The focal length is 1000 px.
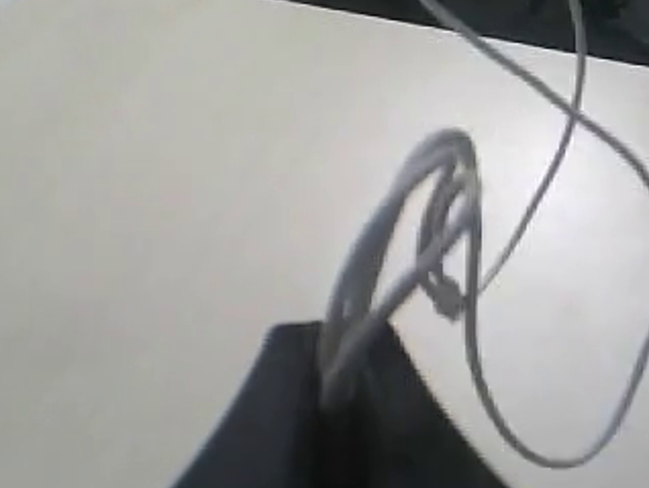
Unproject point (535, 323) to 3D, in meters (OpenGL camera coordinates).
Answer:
(0.121, -0.045, -0.587)

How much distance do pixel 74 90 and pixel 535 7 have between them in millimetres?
1681

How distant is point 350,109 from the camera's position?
74.3cm

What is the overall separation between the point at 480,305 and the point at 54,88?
363 millimetres

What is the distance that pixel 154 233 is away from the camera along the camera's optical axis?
62.8cm

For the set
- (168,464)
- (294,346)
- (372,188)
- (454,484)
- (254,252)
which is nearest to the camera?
(454,484)

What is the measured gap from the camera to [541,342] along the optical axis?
57.6cm

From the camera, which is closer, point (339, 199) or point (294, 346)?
point (294, 346)

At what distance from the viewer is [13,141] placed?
2.274 ft

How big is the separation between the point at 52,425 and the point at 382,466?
0.459m

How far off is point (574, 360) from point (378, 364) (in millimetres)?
483

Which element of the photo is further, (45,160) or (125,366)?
(45,160)

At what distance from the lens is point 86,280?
0.595 meters

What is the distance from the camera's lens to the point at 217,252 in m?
0.618

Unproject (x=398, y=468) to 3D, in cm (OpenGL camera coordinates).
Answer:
(0.6, -1.8, -8.6)

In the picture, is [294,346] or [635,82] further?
[635,82]

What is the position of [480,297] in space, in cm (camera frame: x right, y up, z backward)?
(9.2, -3.1, -60.0)

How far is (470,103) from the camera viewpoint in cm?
75.7

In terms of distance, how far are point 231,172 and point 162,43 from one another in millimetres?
180

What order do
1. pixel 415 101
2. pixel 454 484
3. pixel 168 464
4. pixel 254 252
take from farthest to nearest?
pixel 415 101 → pixel 254 252 → pixel 168 464 → pixel 454 484

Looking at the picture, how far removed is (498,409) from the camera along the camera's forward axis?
539 millimetres

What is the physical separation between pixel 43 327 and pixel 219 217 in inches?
5.21

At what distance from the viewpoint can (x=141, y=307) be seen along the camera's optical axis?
0.581 meters
